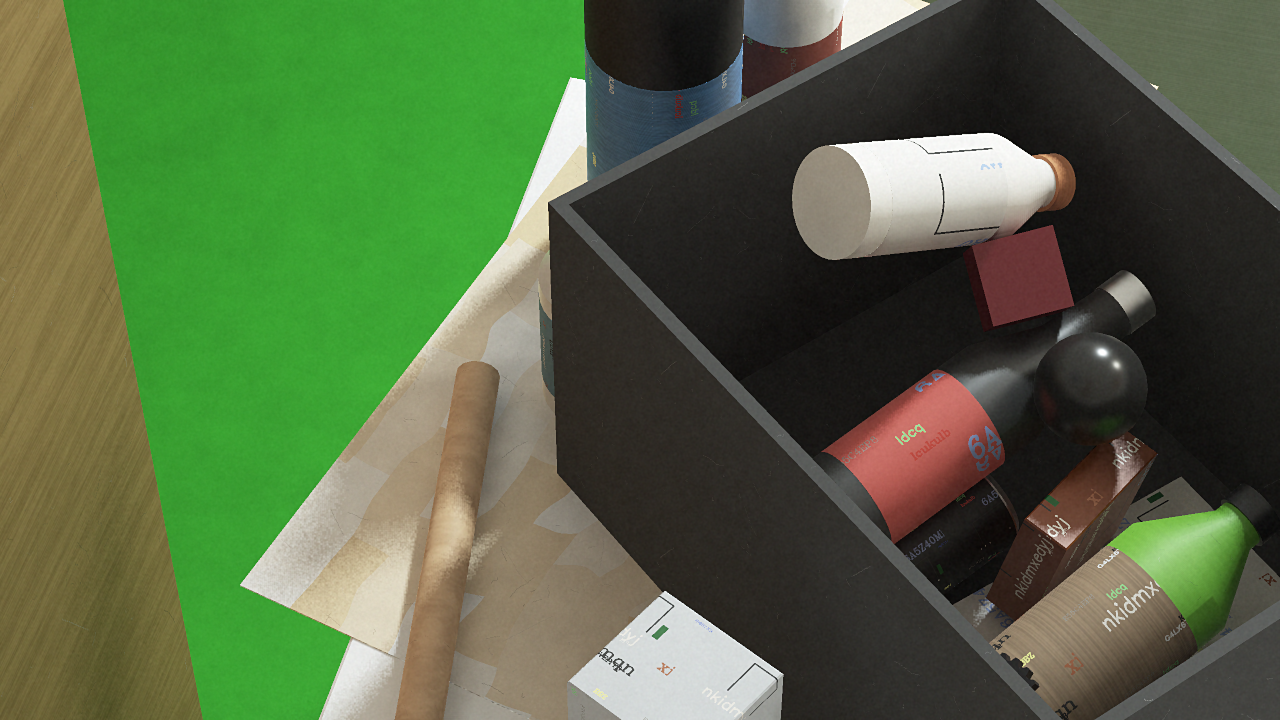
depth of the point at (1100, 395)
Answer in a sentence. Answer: The camera is 1.55 metres from the point at (1100, 395).
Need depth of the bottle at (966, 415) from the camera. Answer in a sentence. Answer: The depth is 1.58 metres.
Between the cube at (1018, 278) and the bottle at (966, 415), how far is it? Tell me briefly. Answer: Roughly 0.08 metres in a straight line.
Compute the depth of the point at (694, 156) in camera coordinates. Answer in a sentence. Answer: It's roughly 1.59 metres from the lens.
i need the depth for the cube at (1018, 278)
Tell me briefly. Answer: Roughly 1.59 metres.
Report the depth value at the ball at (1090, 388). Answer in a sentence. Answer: The depth is 1.55 metres.
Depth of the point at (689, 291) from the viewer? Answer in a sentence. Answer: It's roughly 1.67 metres from the lens.
